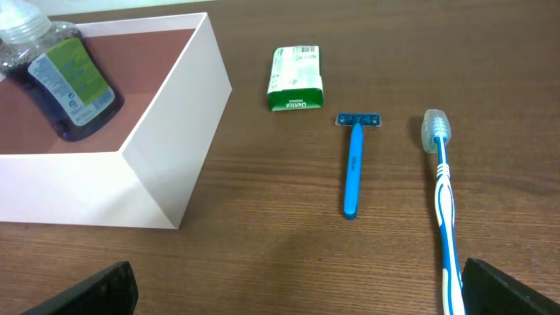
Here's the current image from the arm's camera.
(1) Which sits further from the lens, the spot at pixel 256,203 or the spot at pixel 246,266?
Solution: The spot at pixel 256,203 is the farther one.
(2) What's the camera-distance offset of the spot at pixel 439,40 beyond the spot at pixel 3,166?
Solution: About 0.175 metres further away.
(3) How far does the camera sit from the spot at pixel 76,109?
Solution: 0.345 metres, roughly.
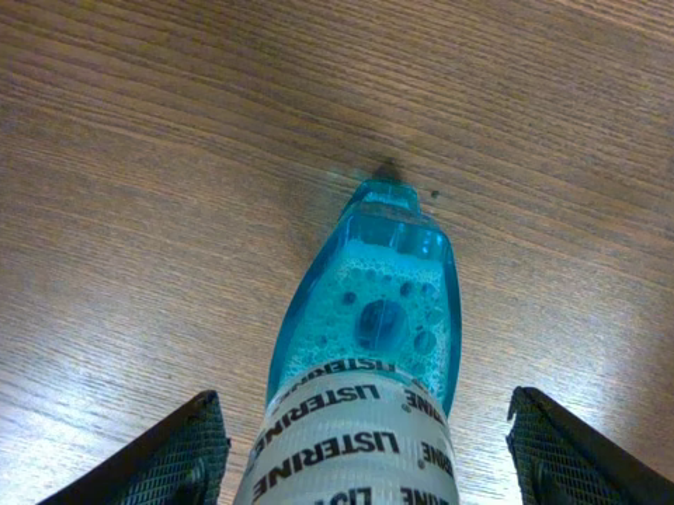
(4) Which sits further from the lens, the spot at pixel 27,383 or the spot at pixel 517,271?
Solution: The spot at pixel 27,383 is the farther one.
(5) How far does the camera sit from the spot at pixel 655,452?
Solution: 0.228 metres, roughly.
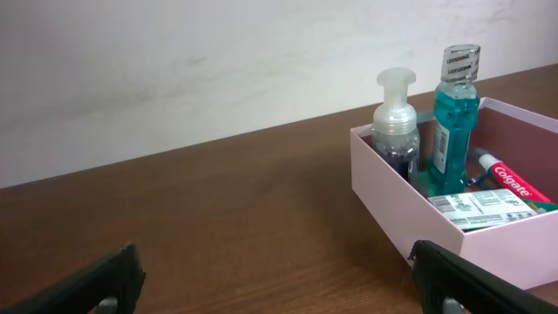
(6) Which sits further from the lens, the spot at pixel 356,215 or the spot at pixel 170,50?
Solution: The spot at pixel 170,50 is the farther one.
(7) How far does the camera sit from the spot at pixel 105,116?
Solution: 0.572 metres, roughly.
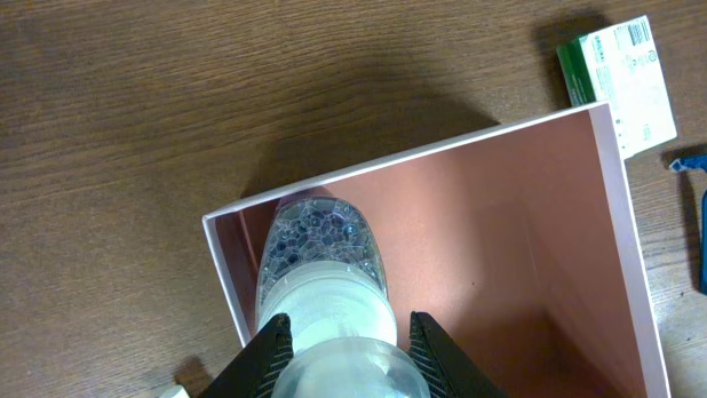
(8) How far does the camera sit from the spot at pixel 76,73?
Solution: 0.224 metres, roughly.
